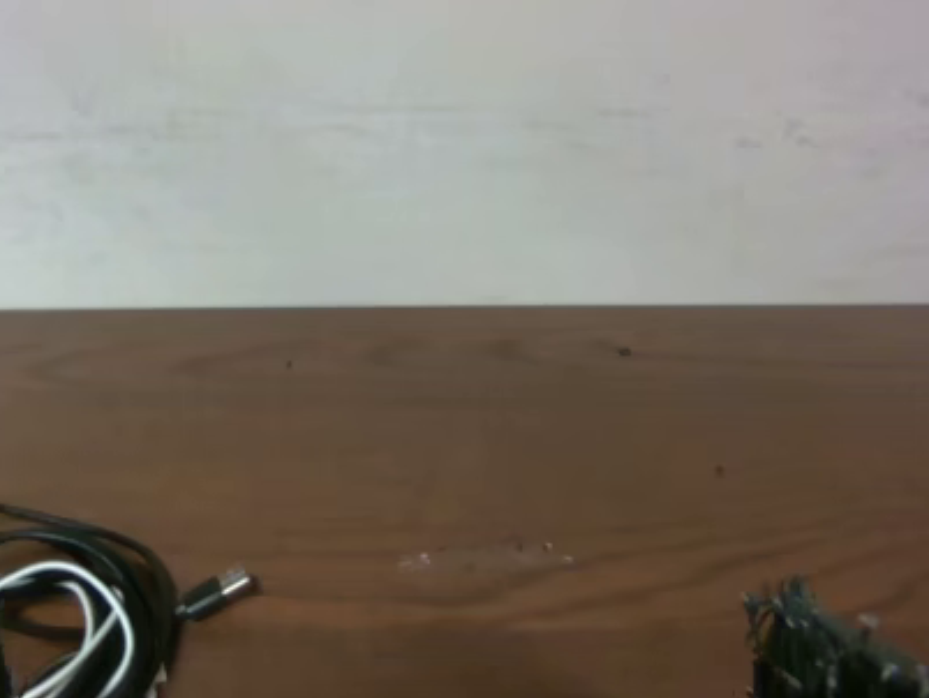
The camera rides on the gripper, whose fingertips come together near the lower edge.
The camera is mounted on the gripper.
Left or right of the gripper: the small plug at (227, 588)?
Left.

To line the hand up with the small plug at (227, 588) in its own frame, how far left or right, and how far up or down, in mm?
63 mm left, 136 mm down.

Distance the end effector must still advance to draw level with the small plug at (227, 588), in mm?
195 mm.

